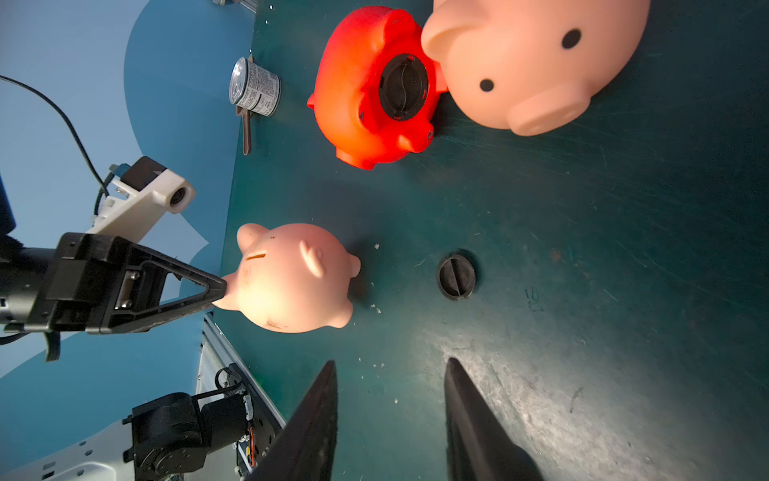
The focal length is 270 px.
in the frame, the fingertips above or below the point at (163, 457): above
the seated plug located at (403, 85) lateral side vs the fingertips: right
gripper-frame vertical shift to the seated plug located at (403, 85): up by 3.4 inches
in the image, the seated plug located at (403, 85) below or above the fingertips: above
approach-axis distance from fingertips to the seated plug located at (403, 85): 6.9 inches
